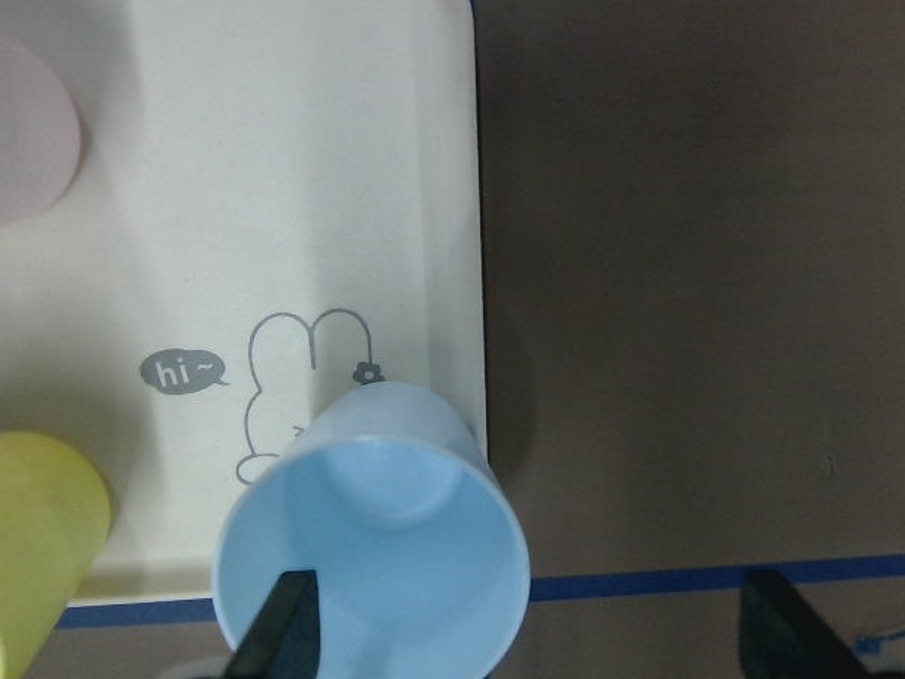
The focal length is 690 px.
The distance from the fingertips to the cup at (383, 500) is 0.10 m.
